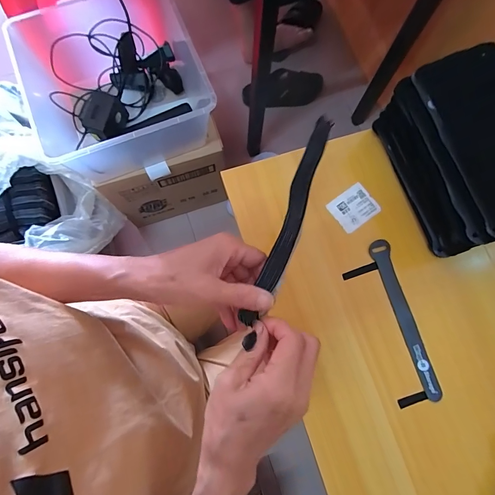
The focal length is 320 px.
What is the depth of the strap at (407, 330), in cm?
39.6
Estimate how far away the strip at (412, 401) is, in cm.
37.7
